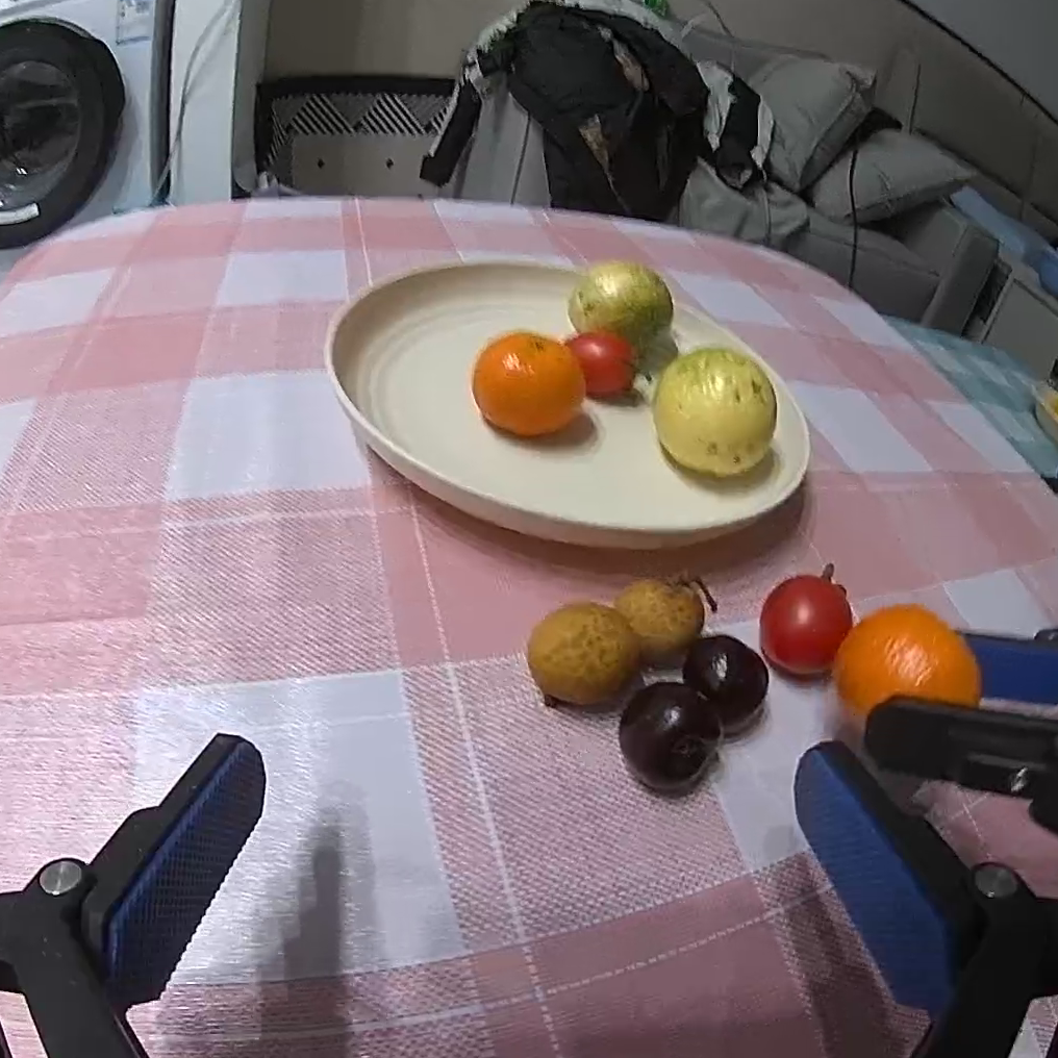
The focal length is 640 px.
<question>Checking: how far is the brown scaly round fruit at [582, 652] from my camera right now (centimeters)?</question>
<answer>Estimated at 15.3 cm.</answer>
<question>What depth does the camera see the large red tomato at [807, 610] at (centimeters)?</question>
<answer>Depth: 17.3 cm.</answer>
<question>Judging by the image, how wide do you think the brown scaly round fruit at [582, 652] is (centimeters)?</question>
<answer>I'd estimate 2.8 cm.</answer>
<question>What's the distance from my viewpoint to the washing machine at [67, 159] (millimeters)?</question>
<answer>Approximately 816 mm.</answer>
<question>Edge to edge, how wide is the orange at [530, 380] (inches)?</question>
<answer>Around 1.6 in across.</answer>
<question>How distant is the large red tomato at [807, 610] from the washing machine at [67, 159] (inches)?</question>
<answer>~55.3 in</answer>
